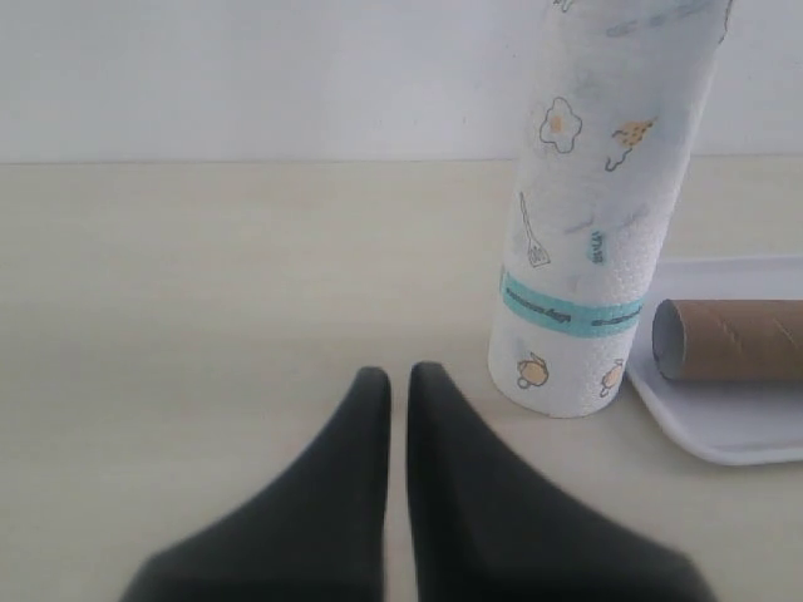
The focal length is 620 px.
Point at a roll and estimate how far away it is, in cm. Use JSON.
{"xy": [602, 213], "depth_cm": 29.5}
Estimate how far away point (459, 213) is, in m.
0.577
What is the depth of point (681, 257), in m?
0.513
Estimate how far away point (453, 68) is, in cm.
63.1
